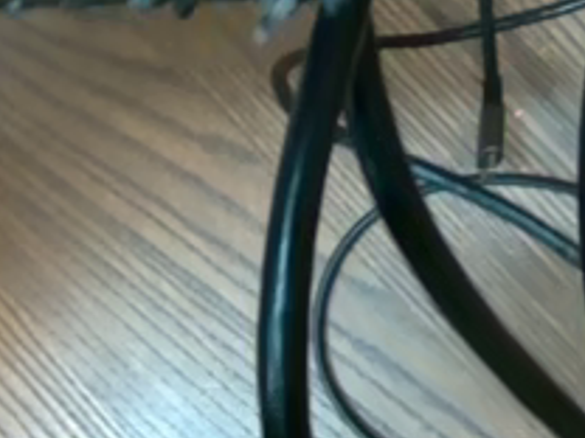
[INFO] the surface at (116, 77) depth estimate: 36.7 cm.
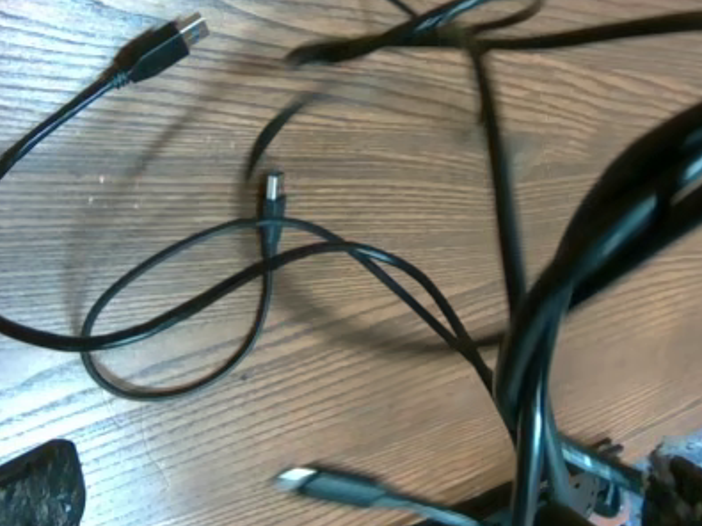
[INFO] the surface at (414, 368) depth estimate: 41.6 cm.
